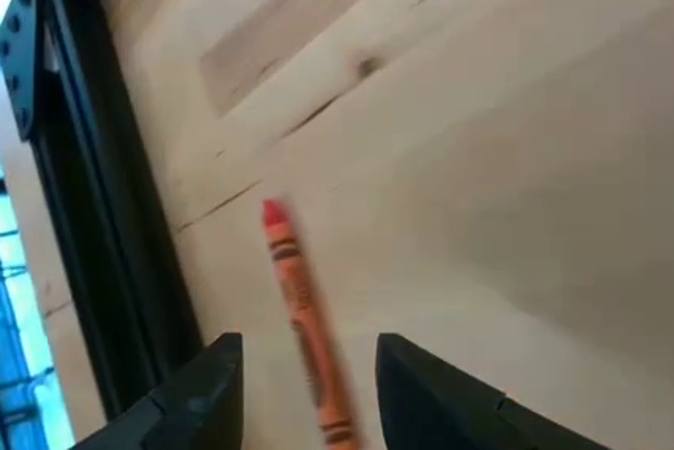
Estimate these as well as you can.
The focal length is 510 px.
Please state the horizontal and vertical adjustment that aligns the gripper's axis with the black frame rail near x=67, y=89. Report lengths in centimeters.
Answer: left 10.0, then up 5.3
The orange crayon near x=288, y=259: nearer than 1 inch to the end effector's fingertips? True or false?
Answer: False.
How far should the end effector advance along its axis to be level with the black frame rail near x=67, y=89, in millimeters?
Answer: 143
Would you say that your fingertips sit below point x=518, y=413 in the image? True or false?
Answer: False.
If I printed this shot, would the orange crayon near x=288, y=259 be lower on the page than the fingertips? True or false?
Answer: False.
